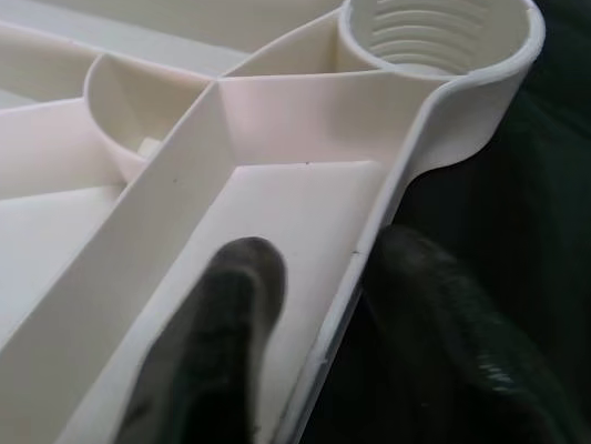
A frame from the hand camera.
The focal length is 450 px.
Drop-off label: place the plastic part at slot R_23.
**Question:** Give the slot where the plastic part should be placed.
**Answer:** The plastic part should be placed at slot R_23.

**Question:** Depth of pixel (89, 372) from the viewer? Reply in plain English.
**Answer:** Pixel (89, 372) sits about 0.110 meters away.

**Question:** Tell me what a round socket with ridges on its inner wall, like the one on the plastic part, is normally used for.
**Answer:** It is normally used to hold a matching piece, such as a leg or post, that screws or fits into it.

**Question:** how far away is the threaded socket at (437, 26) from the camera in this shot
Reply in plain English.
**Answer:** Its depth is about 0.150 meters.

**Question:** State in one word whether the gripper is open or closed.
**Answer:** Open

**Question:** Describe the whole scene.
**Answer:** A cream-white molded plastic part with raised ribs and walled compartments fills much of the view, with a round, ridged socket at its top right corner. Two dark gripper fingers reach in from the bottom, one over a compartment and the other outside the part's edge. The background on the right is very dark green.

